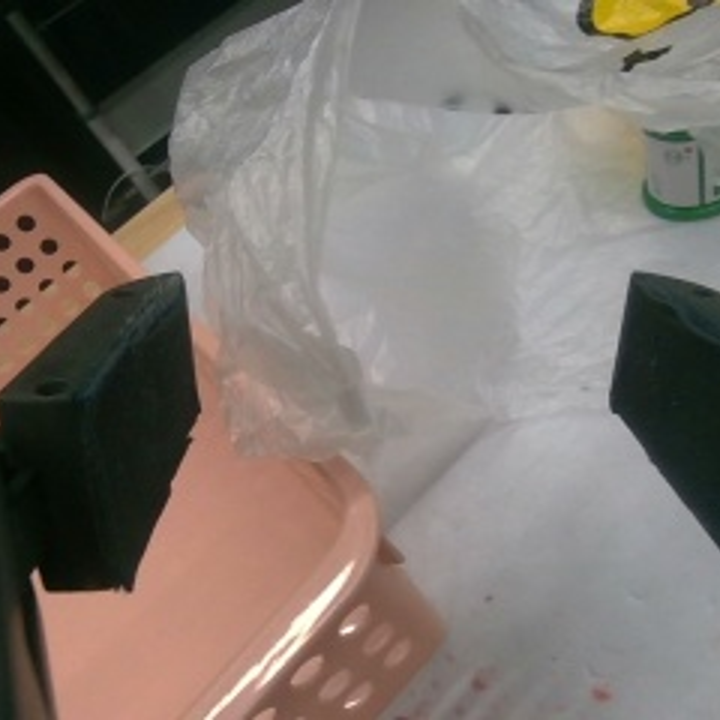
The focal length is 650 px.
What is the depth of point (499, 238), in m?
0.28
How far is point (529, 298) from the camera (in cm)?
25.8
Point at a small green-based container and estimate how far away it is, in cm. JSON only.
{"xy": [682, 196], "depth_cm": 24.9}
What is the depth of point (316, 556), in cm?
22.4
